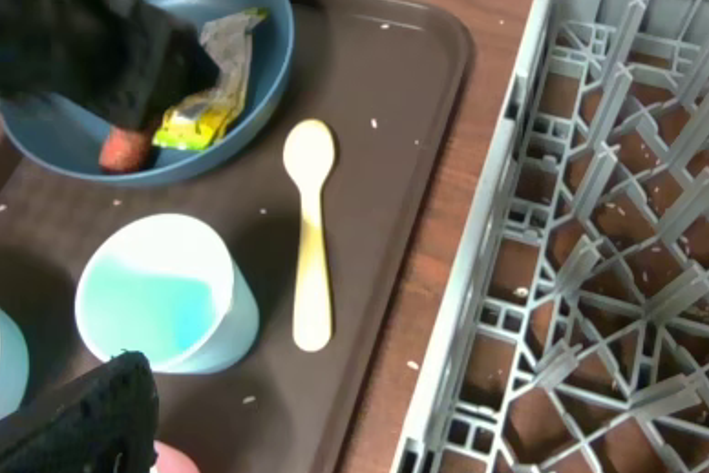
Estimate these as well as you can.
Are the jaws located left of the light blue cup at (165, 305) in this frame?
nope
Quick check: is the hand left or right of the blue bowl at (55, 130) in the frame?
right
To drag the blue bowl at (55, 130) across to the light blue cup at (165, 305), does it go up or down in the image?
down
